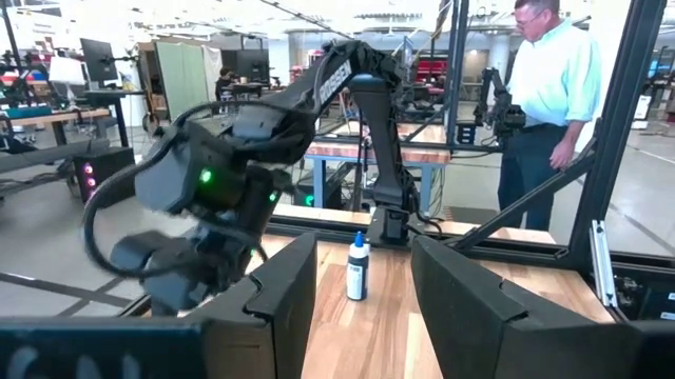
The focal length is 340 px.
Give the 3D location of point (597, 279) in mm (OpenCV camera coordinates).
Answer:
(481, 162, 631)

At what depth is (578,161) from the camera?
63.7 centimetres

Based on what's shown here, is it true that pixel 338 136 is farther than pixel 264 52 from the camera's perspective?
No

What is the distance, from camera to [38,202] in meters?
3.382

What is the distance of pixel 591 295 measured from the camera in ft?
2.040

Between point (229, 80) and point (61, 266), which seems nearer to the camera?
point (61, 266)

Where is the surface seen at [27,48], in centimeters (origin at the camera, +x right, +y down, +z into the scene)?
(-324.5, -149.9, 352.3)

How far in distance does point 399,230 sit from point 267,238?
1.016 ft

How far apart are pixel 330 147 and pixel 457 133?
2.707 feet

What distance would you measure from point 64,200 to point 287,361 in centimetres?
440.8

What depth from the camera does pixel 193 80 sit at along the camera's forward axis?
14.151 ft

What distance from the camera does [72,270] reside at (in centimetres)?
226.6

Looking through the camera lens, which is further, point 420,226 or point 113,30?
point 113,30

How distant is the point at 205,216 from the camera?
29.8 centimetres

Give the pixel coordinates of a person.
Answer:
(548, 96)

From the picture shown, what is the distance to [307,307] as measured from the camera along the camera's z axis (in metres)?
0.086

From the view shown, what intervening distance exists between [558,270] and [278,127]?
67.0 cm

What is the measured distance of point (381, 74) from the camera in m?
0.509
